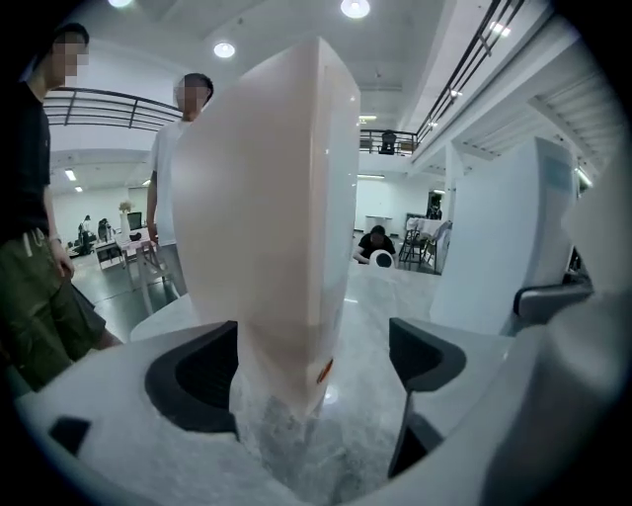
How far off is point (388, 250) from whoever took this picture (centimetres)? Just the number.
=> 173.2
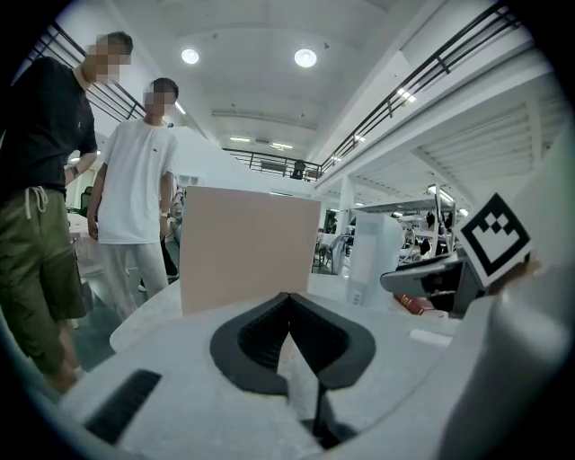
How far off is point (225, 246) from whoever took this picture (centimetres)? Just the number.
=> 20.3
